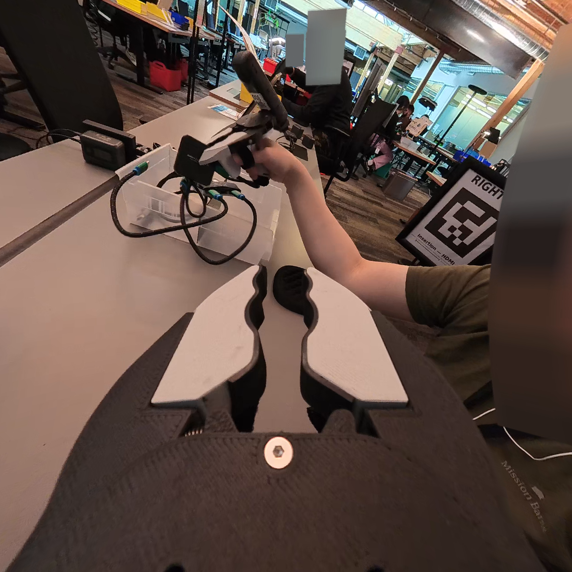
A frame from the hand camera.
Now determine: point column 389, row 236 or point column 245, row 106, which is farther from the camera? point column 389, row 236
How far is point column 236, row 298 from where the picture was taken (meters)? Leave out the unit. 0.10
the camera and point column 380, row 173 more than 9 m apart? No.
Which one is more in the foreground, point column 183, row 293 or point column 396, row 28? point column 183, row 293
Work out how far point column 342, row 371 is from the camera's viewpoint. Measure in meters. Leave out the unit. 0.07
